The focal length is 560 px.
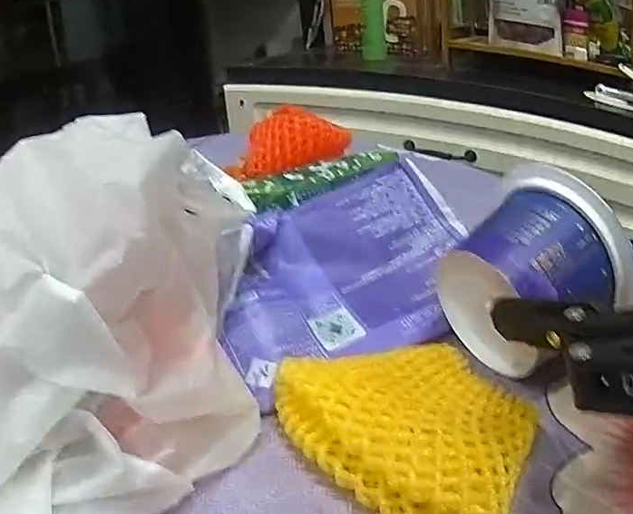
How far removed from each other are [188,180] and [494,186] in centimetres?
33.2

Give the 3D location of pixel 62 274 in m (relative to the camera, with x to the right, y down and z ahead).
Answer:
(-0.076, 0.003, 0.156)

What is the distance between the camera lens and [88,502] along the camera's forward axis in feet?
0.520

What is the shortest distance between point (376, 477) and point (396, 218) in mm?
157

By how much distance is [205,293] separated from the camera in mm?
219

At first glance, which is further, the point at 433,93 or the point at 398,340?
the point at 433,93

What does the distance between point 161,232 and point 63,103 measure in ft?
5.057

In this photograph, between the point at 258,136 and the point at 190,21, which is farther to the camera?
the point at 190,21

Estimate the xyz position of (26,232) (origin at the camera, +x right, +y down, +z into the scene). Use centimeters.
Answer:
(-9.0, -1.1, 16.0)

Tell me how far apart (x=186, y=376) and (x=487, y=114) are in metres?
0.674

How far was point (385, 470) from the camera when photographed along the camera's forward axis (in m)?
0.171

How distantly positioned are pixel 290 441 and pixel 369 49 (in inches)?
34.07

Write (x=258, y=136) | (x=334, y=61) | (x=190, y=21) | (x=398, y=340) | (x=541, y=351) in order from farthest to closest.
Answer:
1. (x=190, y=21)
2. (x=334, y=61)
3. (x=258, y=136)
4. (x=398, y=340)
5. (x=541, y=351)

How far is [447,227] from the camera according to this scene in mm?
303

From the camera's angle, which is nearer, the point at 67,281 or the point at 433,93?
the point at 67,281

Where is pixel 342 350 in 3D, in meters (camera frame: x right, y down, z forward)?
(0.012, 0.042, 0.250)

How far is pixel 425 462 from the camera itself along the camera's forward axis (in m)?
0.172

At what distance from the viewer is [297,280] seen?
0.906ft

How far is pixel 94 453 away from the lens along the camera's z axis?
0.523 feet

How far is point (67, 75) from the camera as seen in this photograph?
4.806 ft

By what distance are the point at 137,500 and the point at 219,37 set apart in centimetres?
143.7

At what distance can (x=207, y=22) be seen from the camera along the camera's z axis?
1.402 meters

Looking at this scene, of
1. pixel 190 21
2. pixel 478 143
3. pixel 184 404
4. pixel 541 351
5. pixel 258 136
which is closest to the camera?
pixel 184 404
